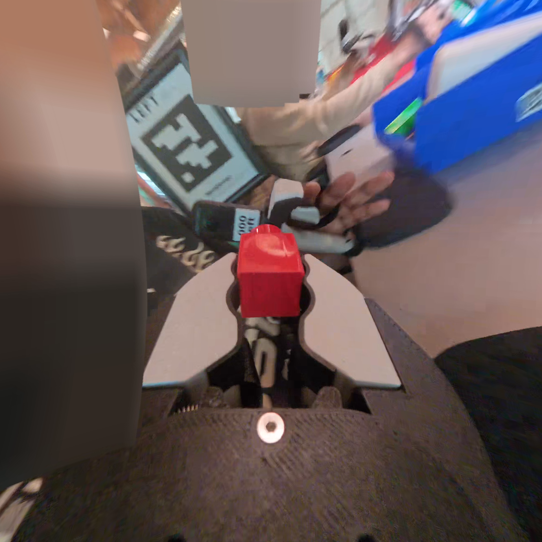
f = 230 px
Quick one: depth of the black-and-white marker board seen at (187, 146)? 0.536 meters from the camera.
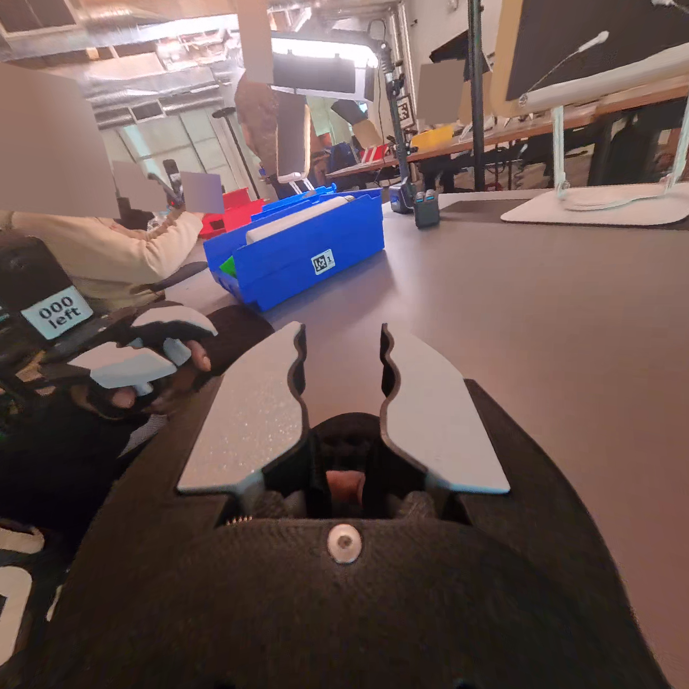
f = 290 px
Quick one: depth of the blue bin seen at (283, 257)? 0.437 meters from the camera.
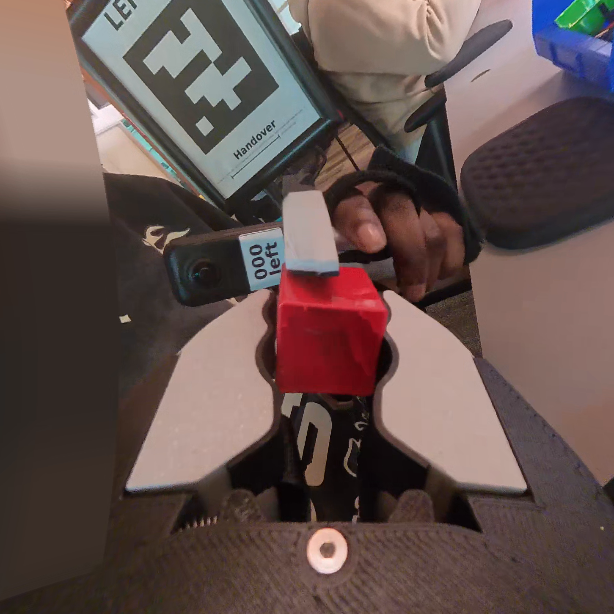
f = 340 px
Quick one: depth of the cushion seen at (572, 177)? 0.239 meters from the camera.
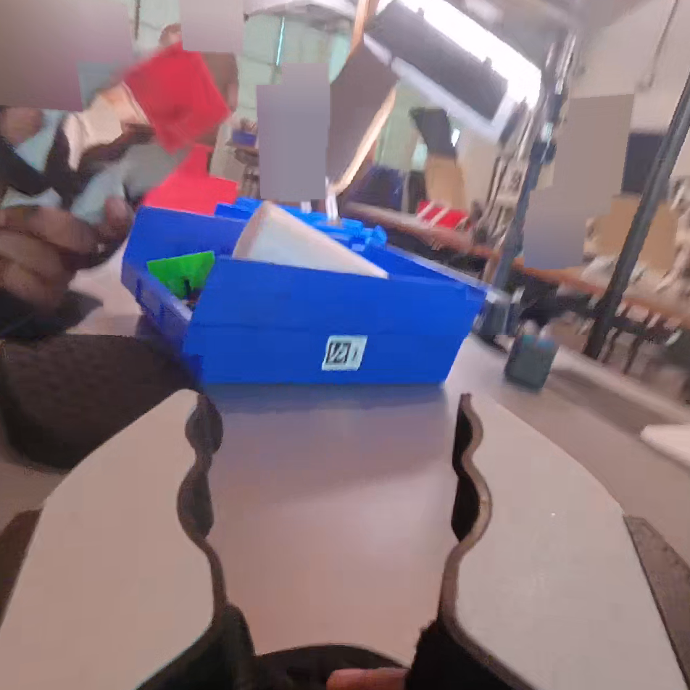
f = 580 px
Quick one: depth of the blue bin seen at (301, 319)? 0.480 meters from the camera.
